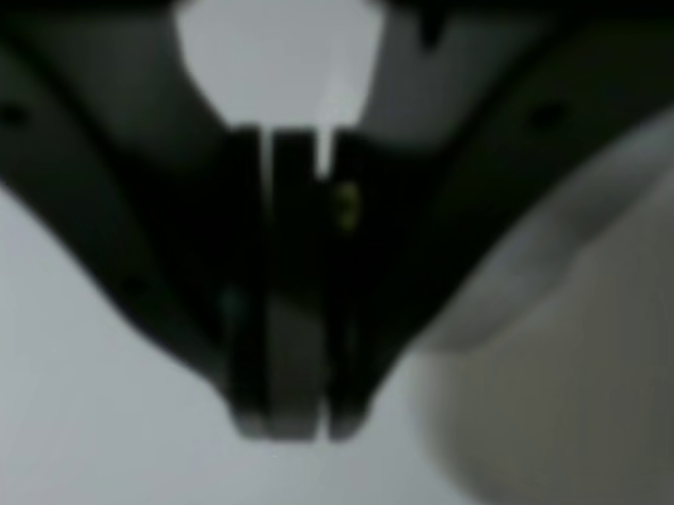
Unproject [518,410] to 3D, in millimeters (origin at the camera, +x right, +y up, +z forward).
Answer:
(39, -34, 163)

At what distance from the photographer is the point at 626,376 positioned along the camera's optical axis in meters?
0.17

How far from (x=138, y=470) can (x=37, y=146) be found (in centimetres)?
10.6

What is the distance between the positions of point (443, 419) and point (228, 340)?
7.7cm

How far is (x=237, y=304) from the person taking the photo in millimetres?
97

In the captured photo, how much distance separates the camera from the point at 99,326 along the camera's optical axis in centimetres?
15.2

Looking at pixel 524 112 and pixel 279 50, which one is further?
pixel 279 50

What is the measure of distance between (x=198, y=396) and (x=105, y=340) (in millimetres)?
23

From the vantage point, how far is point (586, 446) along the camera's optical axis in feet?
0.54

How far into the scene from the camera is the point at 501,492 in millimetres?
160

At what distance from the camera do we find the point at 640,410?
16.7 cm

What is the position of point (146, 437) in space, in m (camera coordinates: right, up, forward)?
(-0.039, -0.038, 0.151)

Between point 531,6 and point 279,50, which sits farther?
point 279,50

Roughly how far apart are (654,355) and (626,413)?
0.046ft

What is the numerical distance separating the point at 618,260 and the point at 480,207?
11.5 centimetres

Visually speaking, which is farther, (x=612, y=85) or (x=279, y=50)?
(x=279, y=50)

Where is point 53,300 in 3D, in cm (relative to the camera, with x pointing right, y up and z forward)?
(-5.8, -1.0, 15.1)

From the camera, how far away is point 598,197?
0.565 ft

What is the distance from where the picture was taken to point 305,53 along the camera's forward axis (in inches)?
6.53

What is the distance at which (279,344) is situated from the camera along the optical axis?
9.6cm
